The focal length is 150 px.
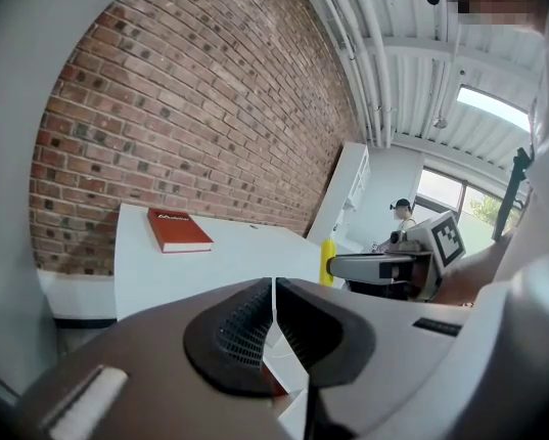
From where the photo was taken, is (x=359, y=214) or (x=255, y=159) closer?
(x=255, y=159)

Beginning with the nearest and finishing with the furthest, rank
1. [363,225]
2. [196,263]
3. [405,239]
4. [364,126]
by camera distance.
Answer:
[405,239]
[196,263]
[364,126]
[363,225]

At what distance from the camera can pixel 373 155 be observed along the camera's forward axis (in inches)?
98.13

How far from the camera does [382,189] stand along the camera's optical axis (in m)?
2.407

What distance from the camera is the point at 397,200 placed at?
7.502 ft

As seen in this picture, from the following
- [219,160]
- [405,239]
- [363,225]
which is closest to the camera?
[405,239]

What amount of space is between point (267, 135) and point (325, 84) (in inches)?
35.18

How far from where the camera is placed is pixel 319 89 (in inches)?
40.96

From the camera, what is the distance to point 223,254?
1.804ft

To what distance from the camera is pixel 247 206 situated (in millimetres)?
1032

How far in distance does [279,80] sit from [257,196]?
0.802 meters

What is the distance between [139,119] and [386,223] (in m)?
3.179

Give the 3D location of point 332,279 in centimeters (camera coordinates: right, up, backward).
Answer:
(7.9, -8.3, -20.1)

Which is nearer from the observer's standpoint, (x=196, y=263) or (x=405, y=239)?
(x=405, y=239)

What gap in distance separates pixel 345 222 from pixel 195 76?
228.7cm

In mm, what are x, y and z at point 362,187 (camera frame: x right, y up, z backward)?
(1336, 465, -2129)

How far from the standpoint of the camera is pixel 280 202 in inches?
50.88

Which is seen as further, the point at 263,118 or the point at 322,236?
the point at 322,236

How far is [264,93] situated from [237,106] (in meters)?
0.212

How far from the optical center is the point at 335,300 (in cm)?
7.2

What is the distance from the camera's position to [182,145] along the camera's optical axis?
0.575 m

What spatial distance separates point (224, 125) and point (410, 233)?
830mm

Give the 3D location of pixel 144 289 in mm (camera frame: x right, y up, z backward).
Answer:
(-263, -150, -251)
